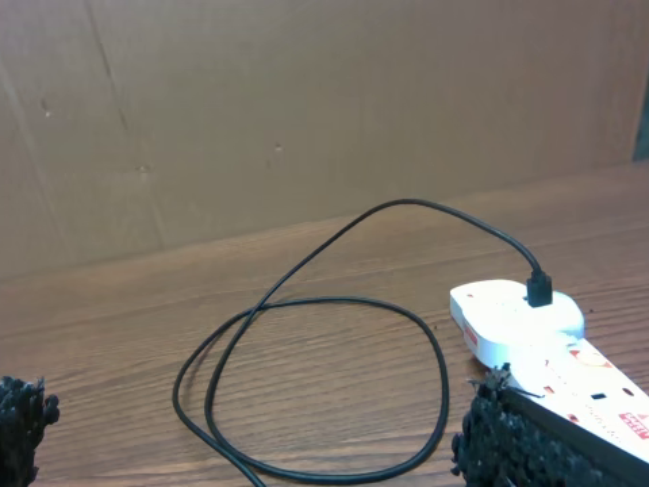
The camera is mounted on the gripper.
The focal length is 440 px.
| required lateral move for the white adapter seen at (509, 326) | right |
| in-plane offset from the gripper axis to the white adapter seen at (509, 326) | right by 16.4 cm; down by 10.0 cm |
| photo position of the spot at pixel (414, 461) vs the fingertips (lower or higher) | lower |
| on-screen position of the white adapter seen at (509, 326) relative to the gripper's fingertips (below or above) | above |
